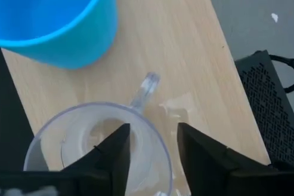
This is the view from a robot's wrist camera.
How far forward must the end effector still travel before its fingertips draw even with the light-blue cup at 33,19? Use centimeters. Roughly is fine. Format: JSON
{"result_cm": 7}
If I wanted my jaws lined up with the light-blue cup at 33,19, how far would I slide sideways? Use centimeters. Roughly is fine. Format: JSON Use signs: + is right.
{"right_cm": -9}
